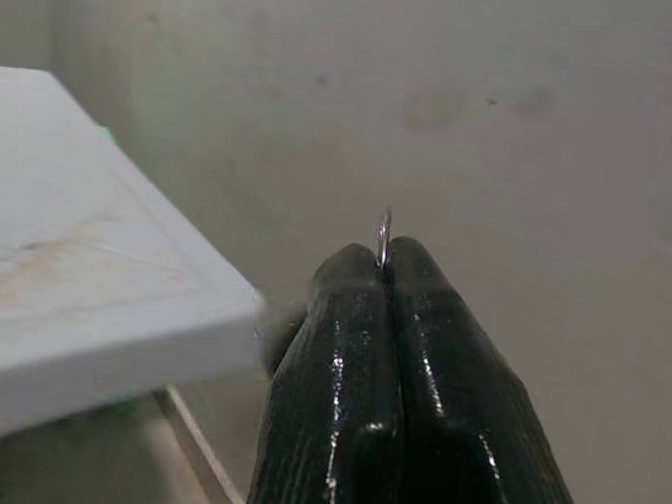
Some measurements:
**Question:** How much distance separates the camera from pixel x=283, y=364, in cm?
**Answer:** 7.0 cm.

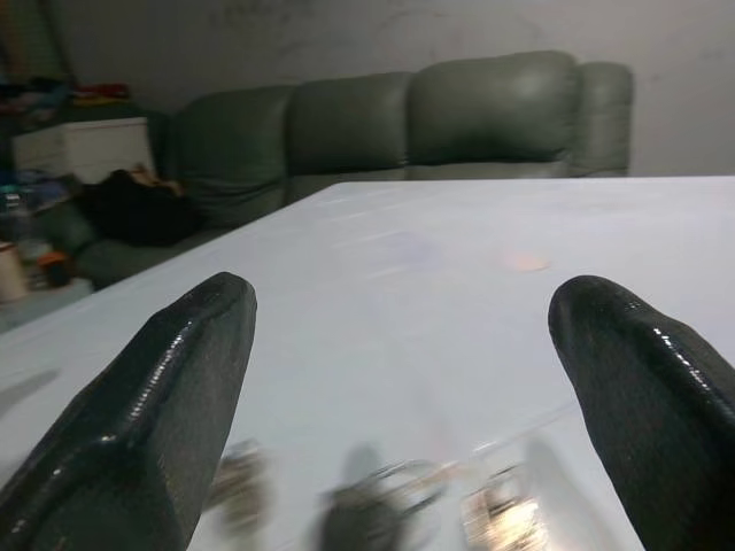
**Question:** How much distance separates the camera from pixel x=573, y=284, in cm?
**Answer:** 9.7 cm.

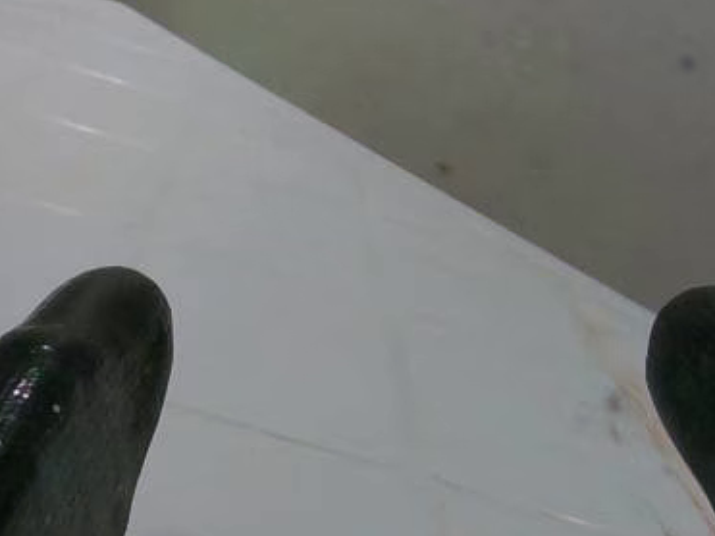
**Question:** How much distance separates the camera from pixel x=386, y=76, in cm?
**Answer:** 86.5 cm.

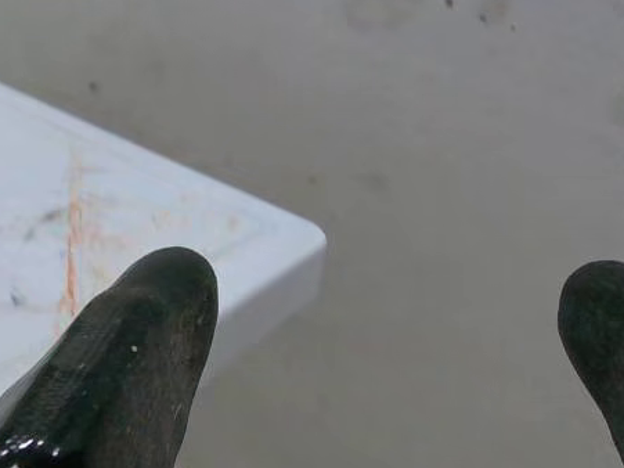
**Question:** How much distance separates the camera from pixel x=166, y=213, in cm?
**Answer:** 36.3 cm.

